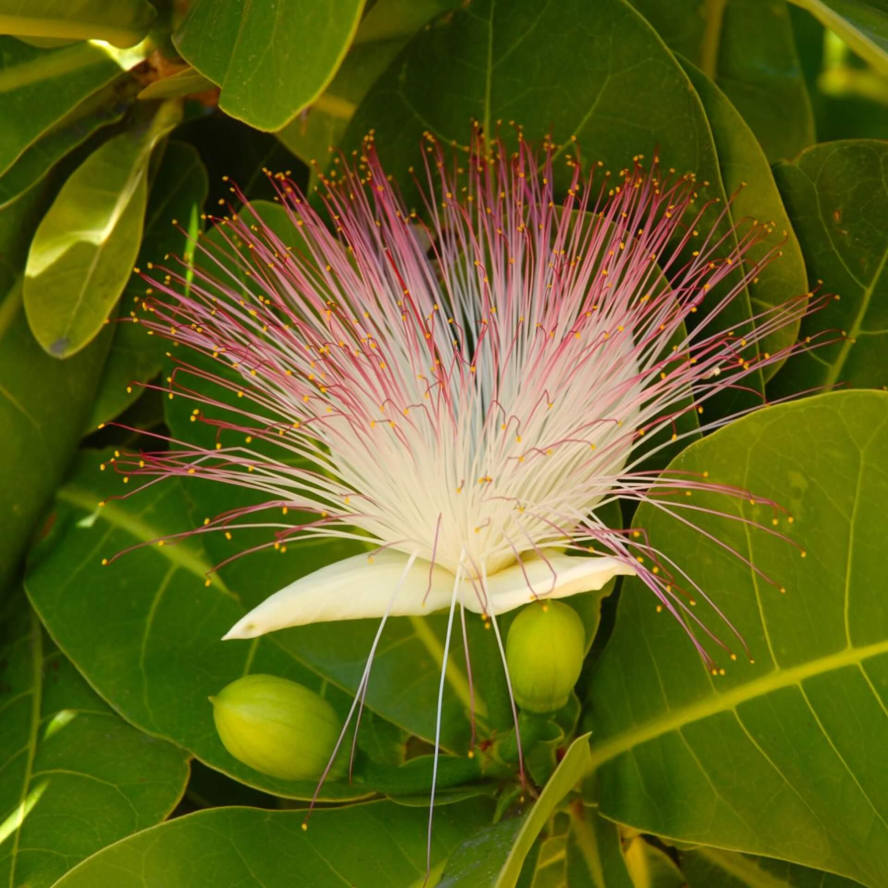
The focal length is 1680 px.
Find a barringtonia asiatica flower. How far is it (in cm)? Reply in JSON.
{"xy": [465, 377], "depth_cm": 34.4}
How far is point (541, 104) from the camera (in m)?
0.373
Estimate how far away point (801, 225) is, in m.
0.367
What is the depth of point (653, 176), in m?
0.358
